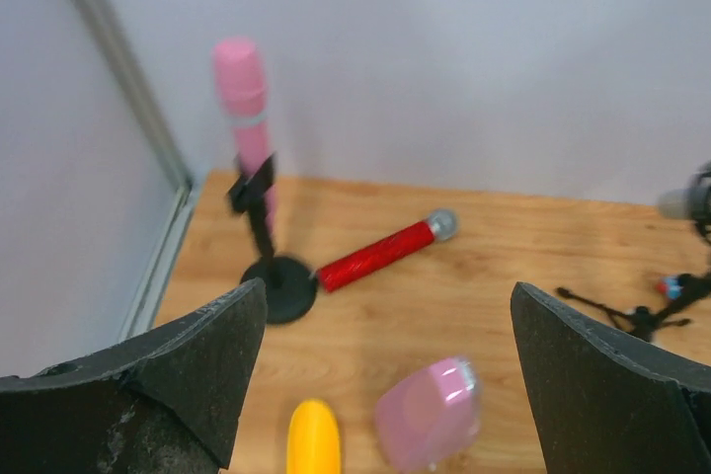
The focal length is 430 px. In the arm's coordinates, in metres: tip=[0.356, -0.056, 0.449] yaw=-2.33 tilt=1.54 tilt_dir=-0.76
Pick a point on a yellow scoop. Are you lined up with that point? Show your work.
Yellow scoop: at (313, 451)
Going straight down, the gripper lands: below the image
Gap right in the image ≈ -0.058 m
Gap up in the image ≈ 0.014 m
Image right, in the arm's axes = (cos(yaw), sin(yaw)) = (cos(-2.33), sin(-2.33)) = (-0.688, -0.725)
Image up, in the arm's axes = (-sin(yaw), cos(yaw)) = (0.725, -0.688)
Move = gap right * image right + gap up * image up = -0.058 * (-0.688, -0.725) + 0.014 * (0.725, -0.688) = (0.050, 0.032) m
New position = tip + move = (0.356, -0.056) + (0.050, 0.032) = (0.406, -0.024) m
Distance to move = sqrt(0.050^2 + 0.032^2) = 0.059 m
Lined up (within 0.02 m)? 0.059 >= 0.02, so no
